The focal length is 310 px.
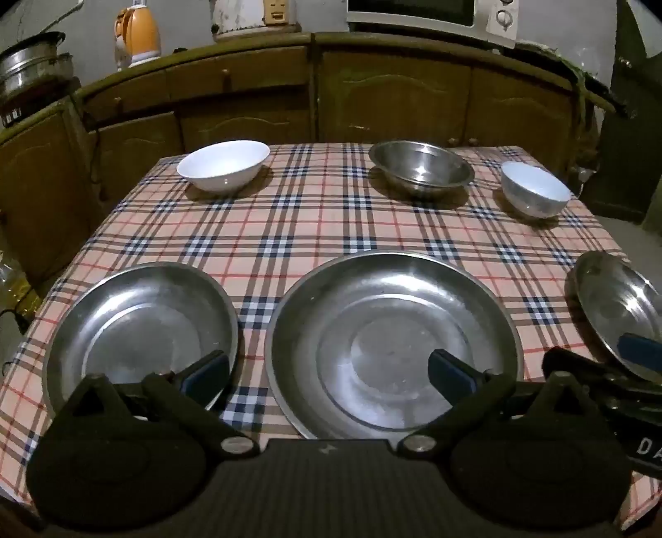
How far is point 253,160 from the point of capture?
18.75 inches

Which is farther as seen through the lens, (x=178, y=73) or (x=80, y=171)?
(x=80, y=171)

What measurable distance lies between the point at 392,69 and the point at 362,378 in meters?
0.69

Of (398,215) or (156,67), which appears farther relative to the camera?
(156,67)

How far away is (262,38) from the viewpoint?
21.63 inches

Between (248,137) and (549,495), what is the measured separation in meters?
0.86

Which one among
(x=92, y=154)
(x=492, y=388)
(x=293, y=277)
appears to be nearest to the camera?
(x=492, y=388)

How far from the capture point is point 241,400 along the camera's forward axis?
22.6 centimetres

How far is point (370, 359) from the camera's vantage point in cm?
25.4

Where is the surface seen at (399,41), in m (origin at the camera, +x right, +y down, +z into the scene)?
(0.159, -0.552, 0.533)

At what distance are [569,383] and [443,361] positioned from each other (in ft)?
0.20

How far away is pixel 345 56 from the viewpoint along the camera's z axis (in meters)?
0.58

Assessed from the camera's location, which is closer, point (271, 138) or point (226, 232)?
point (226, 232)

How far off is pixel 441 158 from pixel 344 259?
1.028 feet

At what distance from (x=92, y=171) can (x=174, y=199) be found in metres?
0.70

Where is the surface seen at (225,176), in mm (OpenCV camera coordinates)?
(-147, -149, 398)

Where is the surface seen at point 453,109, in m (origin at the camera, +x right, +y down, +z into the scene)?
(0.309, -0.433, 0.639)

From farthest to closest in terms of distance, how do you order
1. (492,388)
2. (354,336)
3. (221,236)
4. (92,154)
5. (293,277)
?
(92,154) → (221,236) → (293,277) → (354,336) → (492,388)

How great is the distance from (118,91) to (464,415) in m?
1.02

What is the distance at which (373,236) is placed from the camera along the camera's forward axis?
37.4 cm

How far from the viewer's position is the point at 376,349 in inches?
10.27

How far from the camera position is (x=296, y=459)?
55 mm

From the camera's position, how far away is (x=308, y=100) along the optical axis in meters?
0.67
